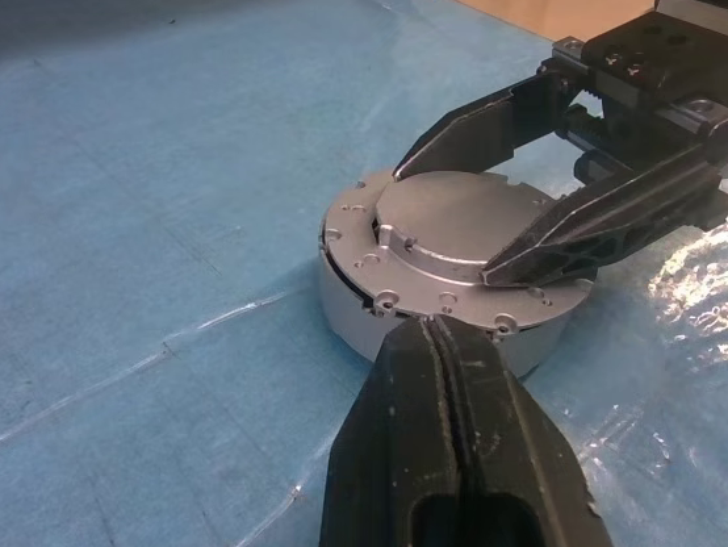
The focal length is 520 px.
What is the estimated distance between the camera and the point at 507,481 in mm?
58

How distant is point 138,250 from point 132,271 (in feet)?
0.036

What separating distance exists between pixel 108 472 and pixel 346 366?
77 millimetres

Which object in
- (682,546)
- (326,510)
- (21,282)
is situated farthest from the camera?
(21,282)

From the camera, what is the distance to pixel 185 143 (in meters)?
0.255

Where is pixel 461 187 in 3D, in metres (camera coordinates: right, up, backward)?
(0.034, 0.030, -0.181)

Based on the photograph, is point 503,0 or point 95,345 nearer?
point 95,345

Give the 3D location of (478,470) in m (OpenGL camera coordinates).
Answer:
(0.013, -0.023, -0.060)

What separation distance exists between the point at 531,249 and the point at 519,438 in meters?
0.089

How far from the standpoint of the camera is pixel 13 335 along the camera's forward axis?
6.73 inches

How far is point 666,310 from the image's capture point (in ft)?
0.658

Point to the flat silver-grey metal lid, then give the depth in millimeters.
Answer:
(456,229), 163 millimeters

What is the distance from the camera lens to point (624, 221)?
0.140 m

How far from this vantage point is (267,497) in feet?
0.465

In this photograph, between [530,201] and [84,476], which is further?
[530,201]

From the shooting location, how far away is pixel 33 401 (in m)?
0.156

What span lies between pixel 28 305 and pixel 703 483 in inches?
8.82

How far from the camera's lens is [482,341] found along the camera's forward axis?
8.1 centimetres
